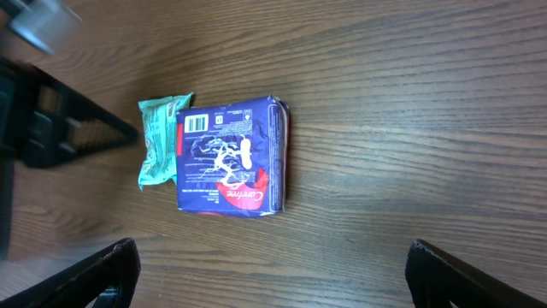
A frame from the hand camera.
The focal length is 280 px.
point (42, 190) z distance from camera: 50.7 centimeters.
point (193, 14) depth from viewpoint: 39.8 centimeters.
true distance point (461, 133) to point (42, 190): 65.8 centimeters.
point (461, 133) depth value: 26.3 centimeters.
